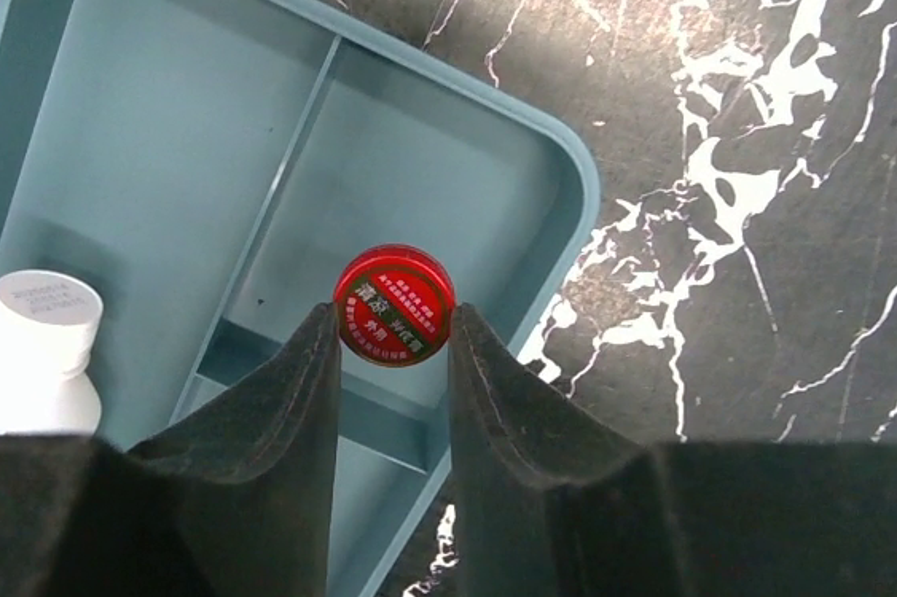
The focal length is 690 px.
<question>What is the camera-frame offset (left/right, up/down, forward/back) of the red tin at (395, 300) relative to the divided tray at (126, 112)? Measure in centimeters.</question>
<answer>7.9 centimeters to the right; 4.9 centimeters down; 5.7 centimeters back.</answer>
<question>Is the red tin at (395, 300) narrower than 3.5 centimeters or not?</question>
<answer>Yes.</answer>
